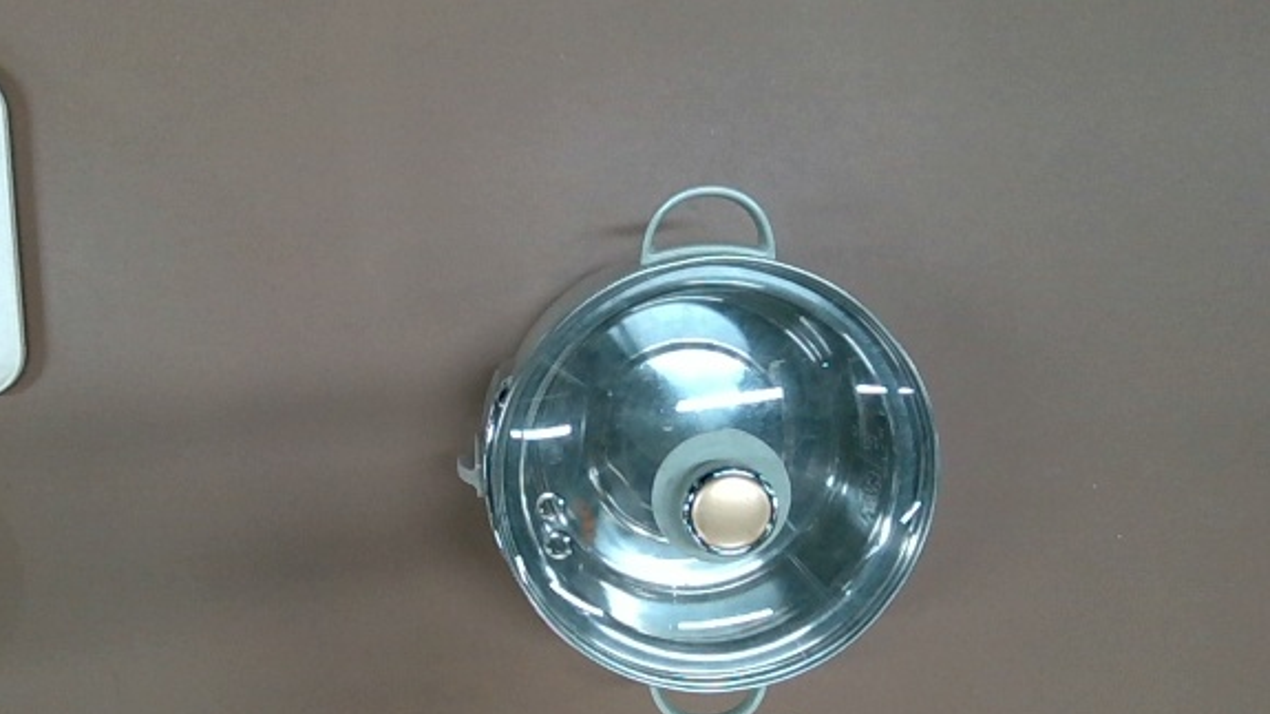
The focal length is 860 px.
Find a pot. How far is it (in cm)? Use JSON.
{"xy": [714, 502], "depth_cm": 41.4}
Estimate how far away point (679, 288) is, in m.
0.462
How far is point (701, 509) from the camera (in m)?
0.416
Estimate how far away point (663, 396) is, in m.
0.560
